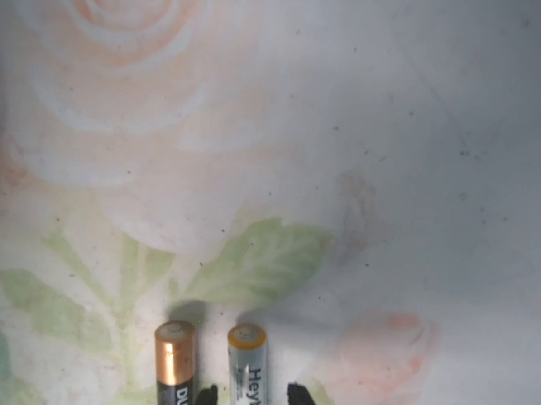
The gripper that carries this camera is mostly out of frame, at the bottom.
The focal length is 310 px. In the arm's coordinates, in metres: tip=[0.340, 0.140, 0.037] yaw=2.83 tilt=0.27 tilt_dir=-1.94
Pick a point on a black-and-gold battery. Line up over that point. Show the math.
Black-and-gold battery: pixel (174, 368)
Going straight down, the gripper lands at: (244, 371)
Error right in the image: about -0.025 m
Error up in the image: about 0.002 m
Image right, in the arm's axes = (cos(yaw), sin(yaw)) = (cos(2.83), sin(2.83)) = (-0.952, 0.307)
Image up, in the arm's axes = (-sin(yaw), cos(yaw)) = (-0.307, -0.952)
Move = error right * image right + error up * image up = -0.025 * (-0.952, 0.307) + 0.002 * (-0.307, -0.952) = (0.023, -0.010) m
Target = tip + move = (0.340, 0.140) + (0.023, -0.010) = (0.363, 0.130) m
Distance to move = sqrt(0.023^2 + (-0.010)^2) = 0.025 m
Already lined up (within 0.02 m)? 0.025 >= 0.02, so no
